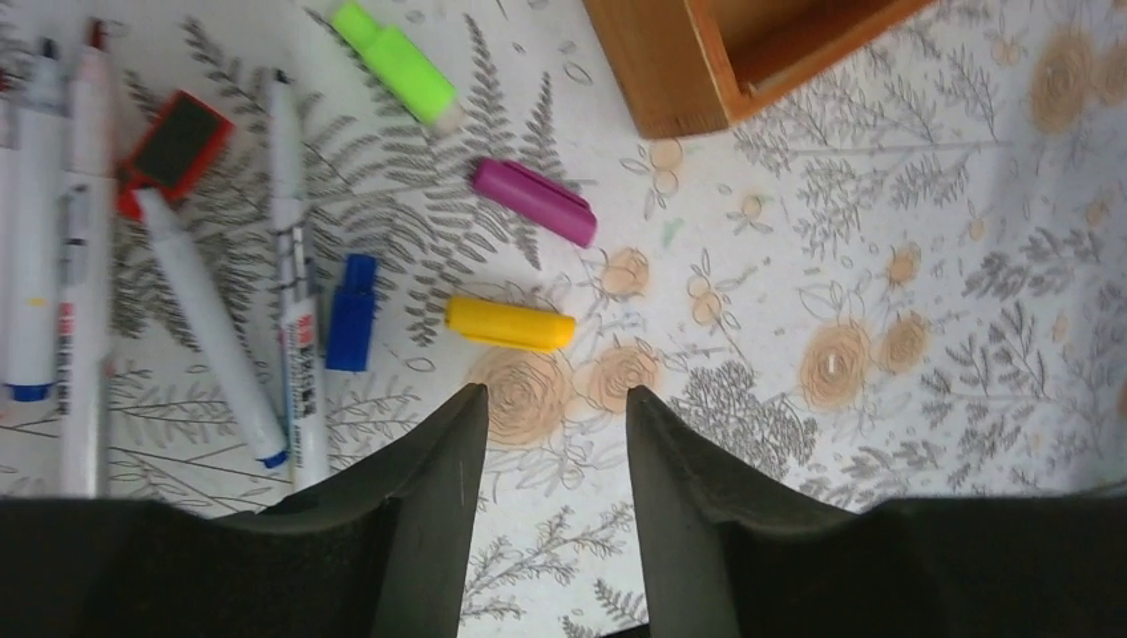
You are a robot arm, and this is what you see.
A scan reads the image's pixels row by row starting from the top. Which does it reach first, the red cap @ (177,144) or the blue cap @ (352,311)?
the red cap
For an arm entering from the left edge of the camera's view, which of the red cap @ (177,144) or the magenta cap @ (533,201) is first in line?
the red cap
